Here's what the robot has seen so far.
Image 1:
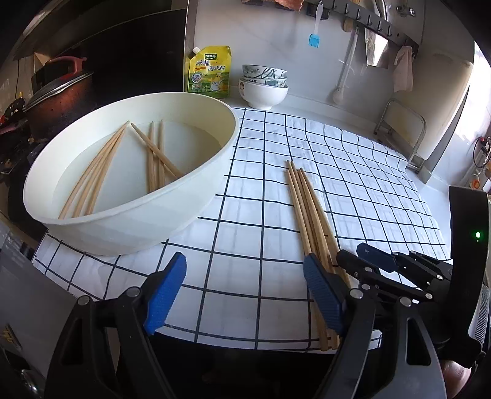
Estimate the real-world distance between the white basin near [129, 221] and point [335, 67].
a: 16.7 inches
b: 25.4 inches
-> b
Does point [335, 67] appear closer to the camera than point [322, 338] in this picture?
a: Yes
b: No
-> b
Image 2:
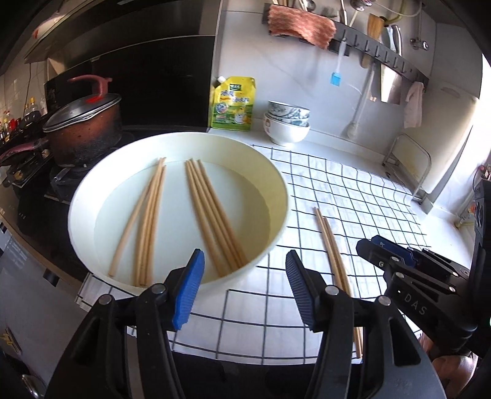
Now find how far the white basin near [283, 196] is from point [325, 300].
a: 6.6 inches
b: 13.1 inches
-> a
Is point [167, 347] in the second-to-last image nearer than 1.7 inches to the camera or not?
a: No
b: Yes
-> a
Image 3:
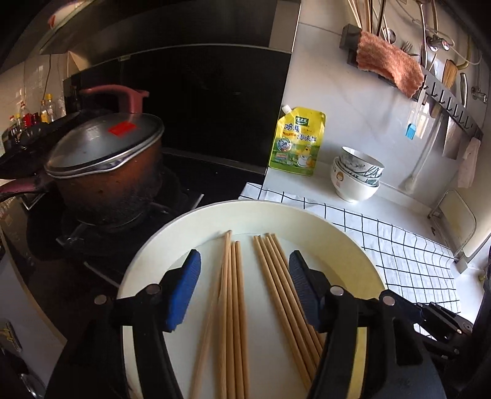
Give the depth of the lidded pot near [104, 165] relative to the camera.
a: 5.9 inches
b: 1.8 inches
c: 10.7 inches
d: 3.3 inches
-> a
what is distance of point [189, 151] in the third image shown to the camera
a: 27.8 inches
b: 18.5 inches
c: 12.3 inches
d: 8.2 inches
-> b
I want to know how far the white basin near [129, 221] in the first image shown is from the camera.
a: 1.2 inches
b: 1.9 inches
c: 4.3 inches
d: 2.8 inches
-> c
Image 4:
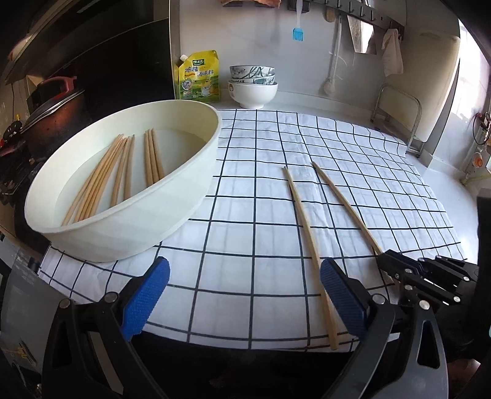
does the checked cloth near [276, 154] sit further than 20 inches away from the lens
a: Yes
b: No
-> b
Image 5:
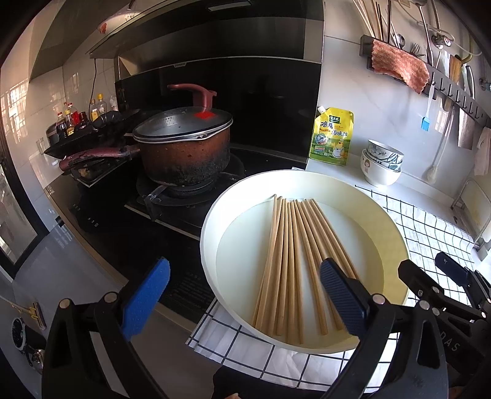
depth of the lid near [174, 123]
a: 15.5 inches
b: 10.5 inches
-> b
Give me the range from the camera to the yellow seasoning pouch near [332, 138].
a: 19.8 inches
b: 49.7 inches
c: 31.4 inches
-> a
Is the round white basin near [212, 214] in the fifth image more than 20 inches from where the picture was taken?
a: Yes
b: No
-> b
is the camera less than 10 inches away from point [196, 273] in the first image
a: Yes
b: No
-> a
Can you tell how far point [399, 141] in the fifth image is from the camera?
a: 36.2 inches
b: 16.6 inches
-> b
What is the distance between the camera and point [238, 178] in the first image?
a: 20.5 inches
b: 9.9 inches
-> b
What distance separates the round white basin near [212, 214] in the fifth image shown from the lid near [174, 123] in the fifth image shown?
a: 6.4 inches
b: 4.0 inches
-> a
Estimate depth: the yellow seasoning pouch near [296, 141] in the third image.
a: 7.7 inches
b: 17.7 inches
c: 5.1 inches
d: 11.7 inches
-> b
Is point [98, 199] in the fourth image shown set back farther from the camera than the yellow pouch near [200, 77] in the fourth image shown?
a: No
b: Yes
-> a
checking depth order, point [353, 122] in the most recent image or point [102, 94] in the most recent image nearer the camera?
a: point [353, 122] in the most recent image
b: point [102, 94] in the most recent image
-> a
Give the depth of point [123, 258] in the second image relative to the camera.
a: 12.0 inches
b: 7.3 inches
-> b
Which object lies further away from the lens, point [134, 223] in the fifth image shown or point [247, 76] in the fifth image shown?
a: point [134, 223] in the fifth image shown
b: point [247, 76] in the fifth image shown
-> b
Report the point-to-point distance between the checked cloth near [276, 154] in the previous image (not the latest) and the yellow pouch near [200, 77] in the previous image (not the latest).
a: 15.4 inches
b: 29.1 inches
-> a
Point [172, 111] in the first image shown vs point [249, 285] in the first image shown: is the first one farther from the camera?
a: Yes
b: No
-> a
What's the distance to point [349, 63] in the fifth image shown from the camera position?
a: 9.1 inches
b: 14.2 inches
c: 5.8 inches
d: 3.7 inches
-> b
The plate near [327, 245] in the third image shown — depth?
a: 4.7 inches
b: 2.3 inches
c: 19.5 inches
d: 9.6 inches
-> d
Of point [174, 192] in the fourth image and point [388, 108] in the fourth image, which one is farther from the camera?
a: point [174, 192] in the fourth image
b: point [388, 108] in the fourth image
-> b
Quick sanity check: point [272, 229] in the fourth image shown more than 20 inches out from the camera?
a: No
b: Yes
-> a
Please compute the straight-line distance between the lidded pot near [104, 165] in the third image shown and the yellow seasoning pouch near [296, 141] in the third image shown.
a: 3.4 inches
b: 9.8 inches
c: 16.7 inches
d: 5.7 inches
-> c
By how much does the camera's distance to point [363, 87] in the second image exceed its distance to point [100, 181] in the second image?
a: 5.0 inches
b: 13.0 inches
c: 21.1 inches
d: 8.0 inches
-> d
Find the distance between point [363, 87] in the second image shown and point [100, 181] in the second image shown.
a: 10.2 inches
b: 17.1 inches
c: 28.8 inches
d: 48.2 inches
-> c
